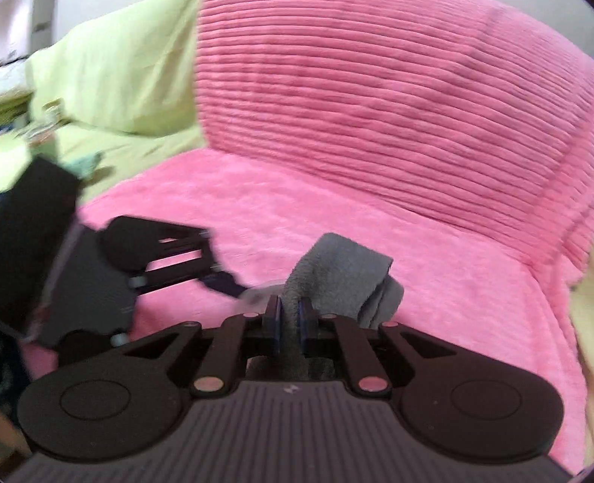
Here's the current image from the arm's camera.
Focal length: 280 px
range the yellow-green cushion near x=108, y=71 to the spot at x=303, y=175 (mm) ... 741
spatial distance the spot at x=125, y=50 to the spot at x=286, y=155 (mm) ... 620
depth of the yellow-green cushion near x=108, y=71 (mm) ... 602
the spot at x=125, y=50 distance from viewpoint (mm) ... 545
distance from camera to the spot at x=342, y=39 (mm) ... 337
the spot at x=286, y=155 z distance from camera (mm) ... 475
